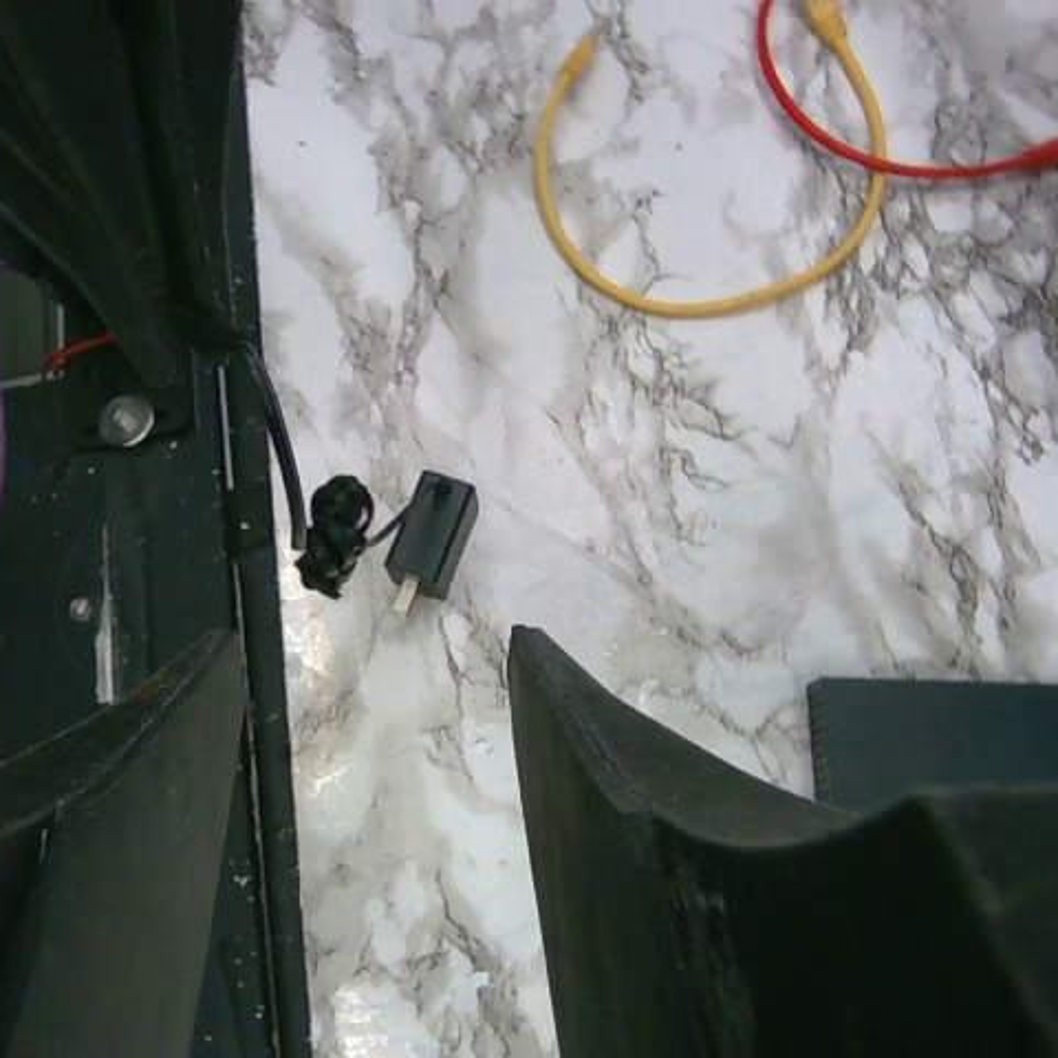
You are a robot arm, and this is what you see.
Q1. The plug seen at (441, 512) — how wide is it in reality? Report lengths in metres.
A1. About 0.029 meters.

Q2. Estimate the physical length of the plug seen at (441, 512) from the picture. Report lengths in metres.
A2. About 0.065 meters.

